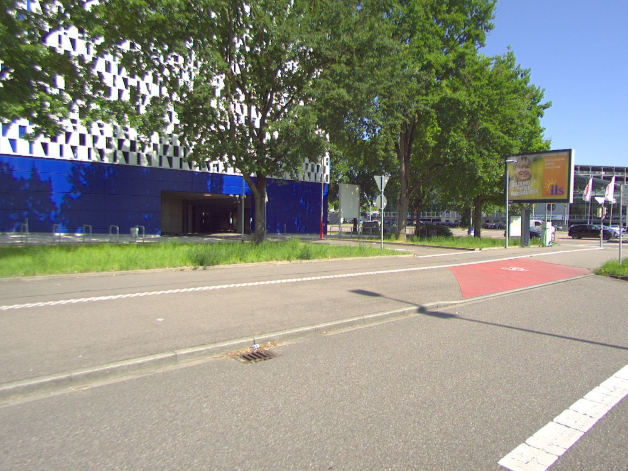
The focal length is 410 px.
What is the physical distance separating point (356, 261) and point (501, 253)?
821 cm

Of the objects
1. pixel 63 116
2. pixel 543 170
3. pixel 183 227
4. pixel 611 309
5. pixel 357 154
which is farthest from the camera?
pixel 183 227

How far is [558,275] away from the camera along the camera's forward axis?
1225 cm

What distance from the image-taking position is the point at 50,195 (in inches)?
971

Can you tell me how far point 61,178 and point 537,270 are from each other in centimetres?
2542

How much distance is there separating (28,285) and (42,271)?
99cm

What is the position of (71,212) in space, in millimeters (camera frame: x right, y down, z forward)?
(-14359, -1310, 25432)

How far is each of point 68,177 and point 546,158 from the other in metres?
27.6

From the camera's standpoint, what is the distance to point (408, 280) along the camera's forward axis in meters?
10.5

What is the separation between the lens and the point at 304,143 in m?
15.8

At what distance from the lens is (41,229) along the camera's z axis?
2449cm

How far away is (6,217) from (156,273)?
18453 mm

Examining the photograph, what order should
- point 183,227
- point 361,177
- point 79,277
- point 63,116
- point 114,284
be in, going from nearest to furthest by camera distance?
point 114,284 < point 79,277 < point 63,116 < point 183,227 < point 361,177

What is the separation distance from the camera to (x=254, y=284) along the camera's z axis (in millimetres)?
9138

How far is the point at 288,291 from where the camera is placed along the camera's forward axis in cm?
834

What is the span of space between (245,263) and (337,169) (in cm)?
3969

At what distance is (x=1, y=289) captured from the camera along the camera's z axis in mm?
7971

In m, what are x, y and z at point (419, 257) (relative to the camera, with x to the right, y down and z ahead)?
(4.21, 0.83, 16.12)

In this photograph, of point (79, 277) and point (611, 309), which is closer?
point (611, 309)

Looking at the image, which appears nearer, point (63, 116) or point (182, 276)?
point (182, 276)

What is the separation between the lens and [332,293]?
8.30m

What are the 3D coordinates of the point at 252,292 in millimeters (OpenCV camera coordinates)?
(-1192, 1075, 8176)
